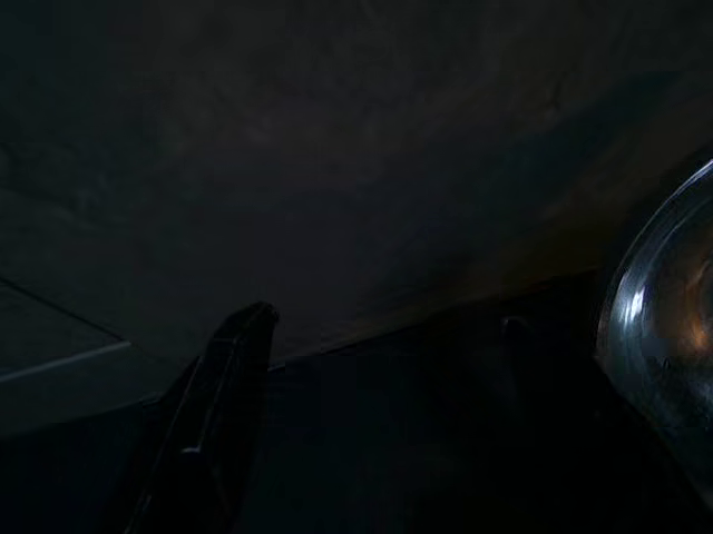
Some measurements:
Who's farther from the camera here, pixel (x=638, y=248) or pixel (x=664, y=462)? Answer in a sentence.
For pixel (x=638, y=248) versus pixel (x=664, y=462), the deeper object is pixel (x=638, y=248).
how far away is pixel (x=224, y=497) from the camera in this shot
Answer in a sentence.
The camera sees pixel (x=224, y=497) at a depth of 74 mm.
Pixel (x=201, y=366) — depth? Answer in a sentence.
Measured from the camera, pixel (x=201, y=366) is 82 mm away.
Is the distance from the camera to pixel (x=185, y=385) greater than the distance to pixel (x=623, y=269)? True or false?
false
How far into the scene is pixel (x=670, y=412), counting from the camera? Answer in a sentence.
The camera is separated from pixel (x=670, y=412) by 234 mm.
